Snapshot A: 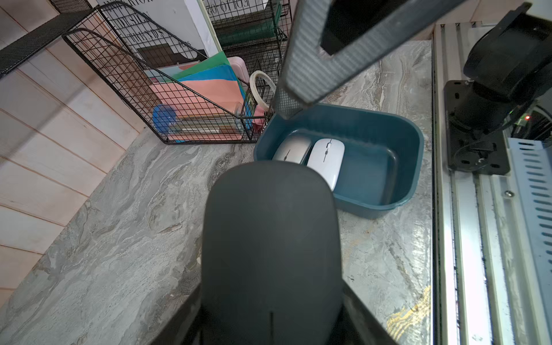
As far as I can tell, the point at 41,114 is 40.6 centimetres from the camera.
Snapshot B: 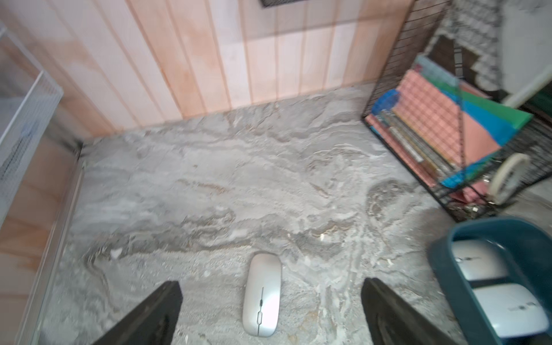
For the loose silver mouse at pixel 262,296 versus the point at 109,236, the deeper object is the point at 109,236.
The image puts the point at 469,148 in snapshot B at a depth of 36.6 centimetres.
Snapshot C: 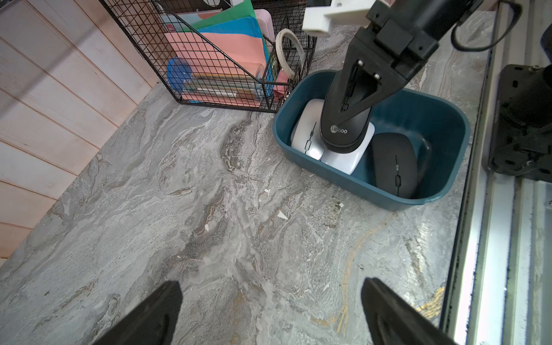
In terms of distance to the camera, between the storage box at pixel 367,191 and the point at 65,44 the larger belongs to the point at 65,44.
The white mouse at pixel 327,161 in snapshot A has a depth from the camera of 33.4 centimetres.
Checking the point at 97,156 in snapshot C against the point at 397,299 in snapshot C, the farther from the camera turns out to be the point at 97,156 in snapshot C.
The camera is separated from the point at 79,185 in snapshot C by 42.8 centimetres.
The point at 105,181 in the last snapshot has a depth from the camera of 41.7 centimetres.
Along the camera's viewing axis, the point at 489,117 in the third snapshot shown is 30.8 centimetres out.
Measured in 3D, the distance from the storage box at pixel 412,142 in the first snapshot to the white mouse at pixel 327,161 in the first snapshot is 12.8 centimetres.
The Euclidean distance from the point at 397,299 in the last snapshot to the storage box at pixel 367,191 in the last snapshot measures 19.3 centimetres.
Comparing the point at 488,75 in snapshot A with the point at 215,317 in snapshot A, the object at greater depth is the point at 488,75 in snapshot A.
